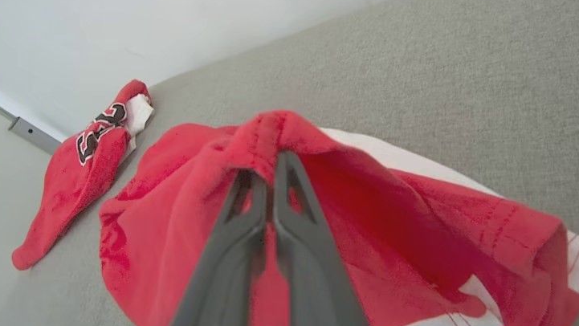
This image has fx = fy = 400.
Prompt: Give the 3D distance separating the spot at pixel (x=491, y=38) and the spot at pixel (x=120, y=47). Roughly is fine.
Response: 0.67 m

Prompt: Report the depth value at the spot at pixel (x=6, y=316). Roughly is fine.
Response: 0.49 m

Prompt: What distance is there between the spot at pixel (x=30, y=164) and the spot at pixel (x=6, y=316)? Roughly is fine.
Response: 0.65 m

